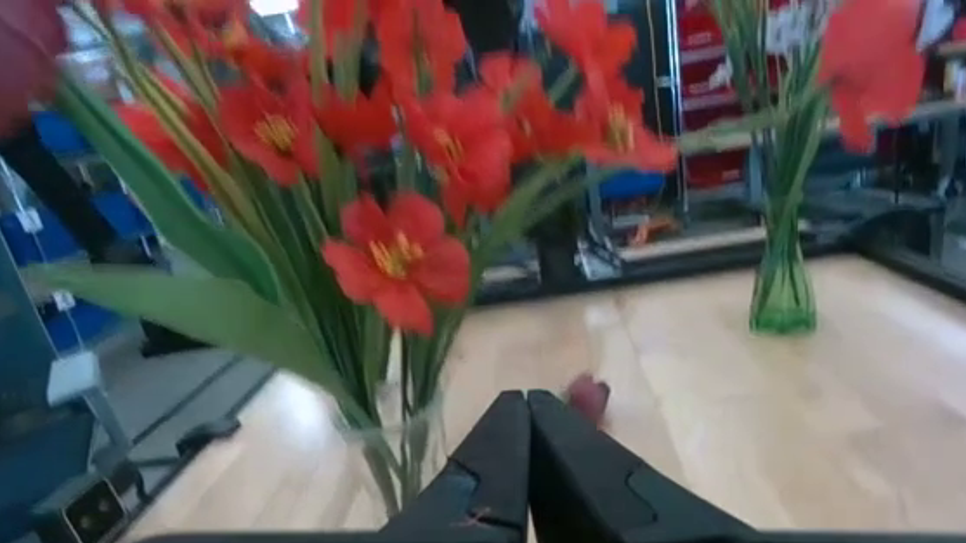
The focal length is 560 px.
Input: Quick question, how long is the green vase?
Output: 0.107 meters
